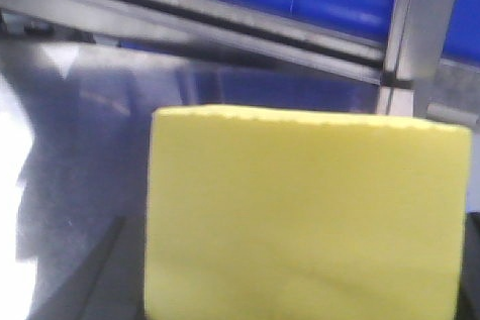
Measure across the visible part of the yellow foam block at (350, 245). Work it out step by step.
Real size ≈ 5.4 cm
Opposite edges: (146, 236), (462, 250)
Size in pixels = √((462 − 146)² + (250 − 236)²) = 316 px
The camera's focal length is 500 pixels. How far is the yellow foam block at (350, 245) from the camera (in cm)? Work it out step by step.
Distance = focal length × real size ÷ size in pixels = 500 × 5.4 ÷ 316 = 8.5 cm
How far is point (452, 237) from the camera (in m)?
0.084
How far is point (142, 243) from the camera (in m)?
0.101
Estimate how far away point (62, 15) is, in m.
0.659
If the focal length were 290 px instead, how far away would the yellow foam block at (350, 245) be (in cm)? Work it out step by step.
Distance = focal length × real size ÷ size in pixels = 290 × 5.4 ÷ 316 = 5.0 cm
